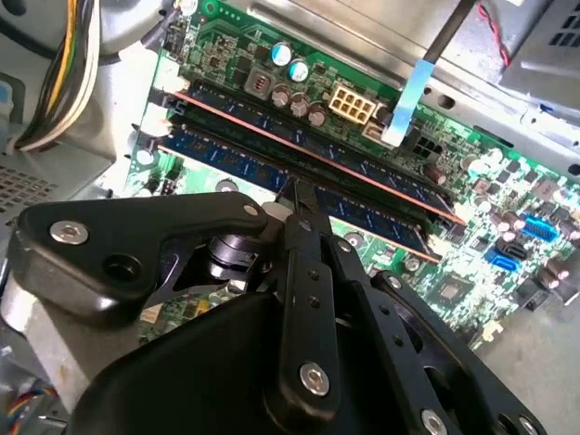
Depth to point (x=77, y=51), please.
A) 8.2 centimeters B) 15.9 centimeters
B
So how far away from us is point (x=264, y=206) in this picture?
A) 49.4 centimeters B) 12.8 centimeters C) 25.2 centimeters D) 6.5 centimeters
B
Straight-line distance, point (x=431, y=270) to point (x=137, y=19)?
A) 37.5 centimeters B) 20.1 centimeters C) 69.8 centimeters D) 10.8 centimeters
B
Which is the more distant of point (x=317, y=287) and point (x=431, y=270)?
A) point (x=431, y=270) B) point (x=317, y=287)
A
